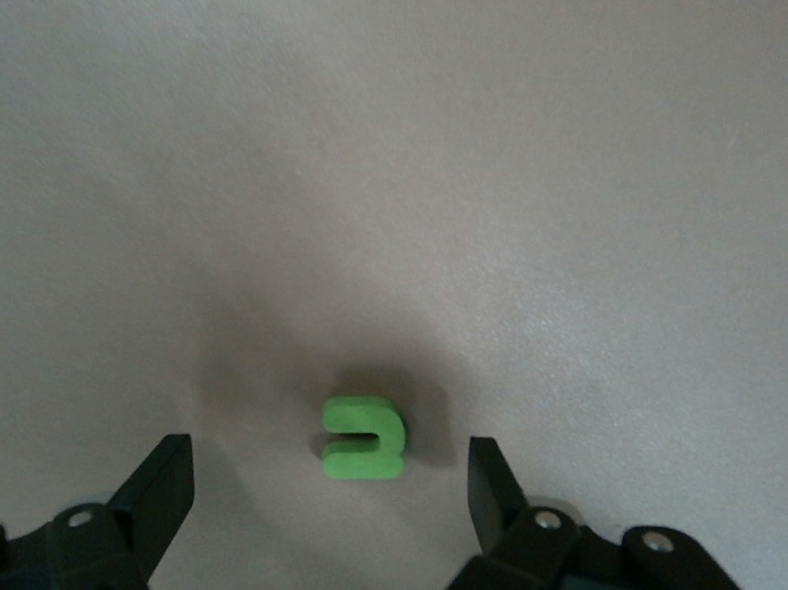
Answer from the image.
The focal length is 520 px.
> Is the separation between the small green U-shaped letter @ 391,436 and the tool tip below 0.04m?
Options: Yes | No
Yes
